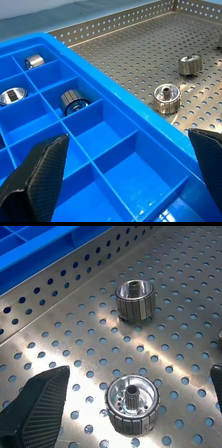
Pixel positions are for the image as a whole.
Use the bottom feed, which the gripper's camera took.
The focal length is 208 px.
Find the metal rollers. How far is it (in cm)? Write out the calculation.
Location: (132, 403)
Edges: (132, 374), (132, 434)
Span in the image = 434 − 374 = 60 px
Real span ≈ 4.4 cm
Depth = focal length × real span ÷ span in the image = 208 × 4.4 ÷ 60 = 15.3 cm
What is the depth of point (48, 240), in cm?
18.4
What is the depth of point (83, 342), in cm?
20.7
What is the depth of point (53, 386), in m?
0.08
